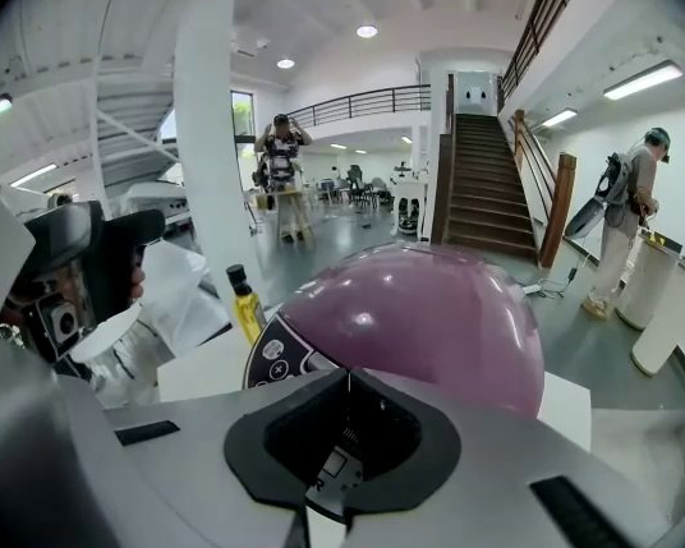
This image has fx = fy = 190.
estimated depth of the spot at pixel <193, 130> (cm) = 68.5
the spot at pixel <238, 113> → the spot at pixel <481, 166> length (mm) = 7777
